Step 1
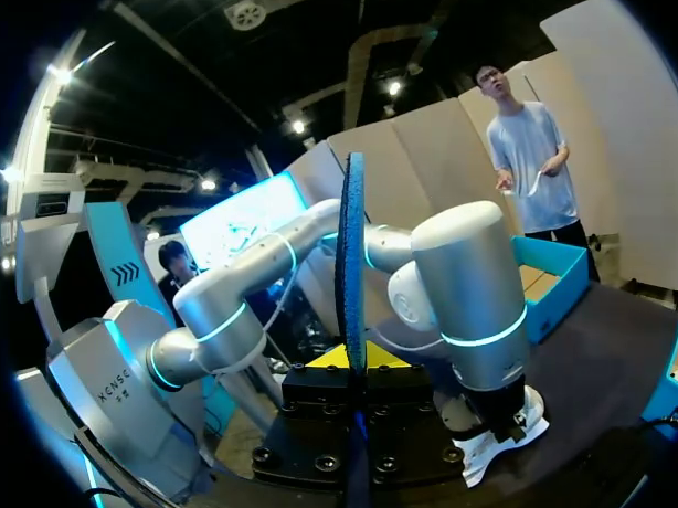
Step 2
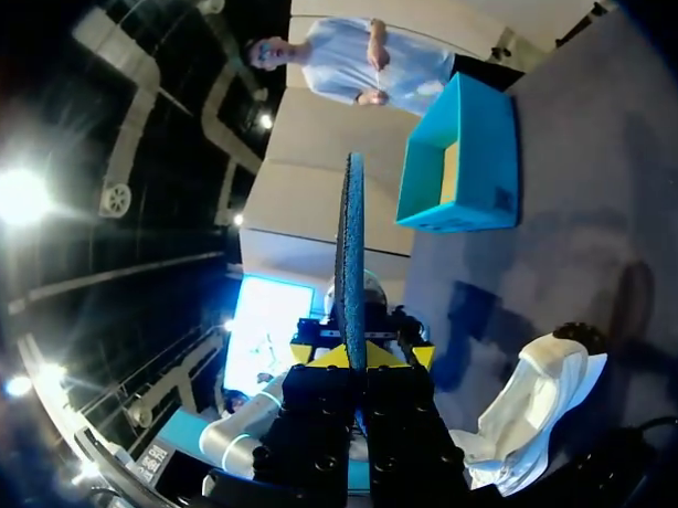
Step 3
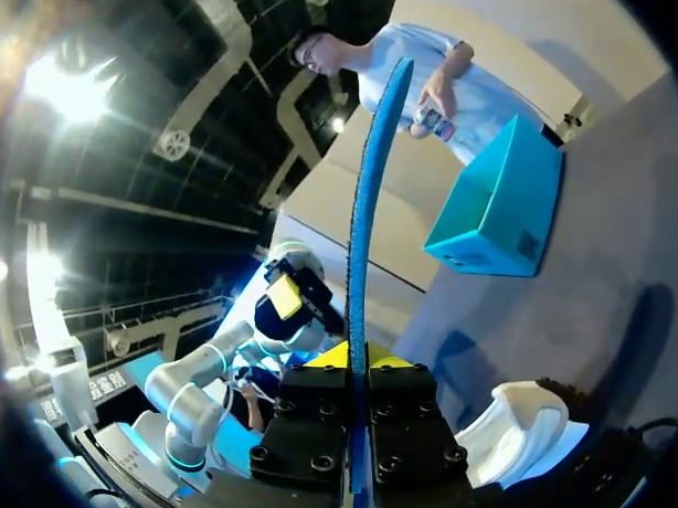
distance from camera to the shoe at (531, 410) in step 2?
0.17 metres

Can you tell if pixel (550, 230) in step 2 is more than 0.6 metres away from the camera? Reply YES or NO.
NO

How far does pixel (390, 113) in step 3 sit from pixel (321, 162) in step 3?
2.21 metres

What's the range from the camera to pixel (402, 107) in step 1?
4.36 metres

